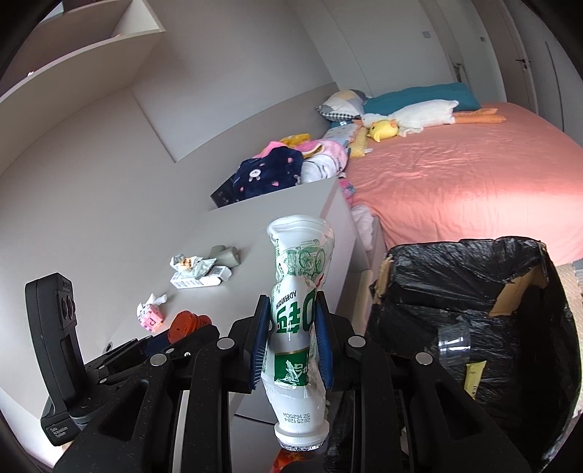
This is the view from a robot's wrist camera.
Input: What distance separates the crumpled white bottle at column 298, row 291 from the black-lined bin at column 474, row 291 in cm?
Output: 42.1 cm
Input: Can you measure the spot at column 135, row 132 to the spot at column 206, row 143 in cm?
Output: 29.8 cm
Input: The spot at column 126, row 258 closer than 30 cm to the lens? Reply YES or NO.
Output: NO
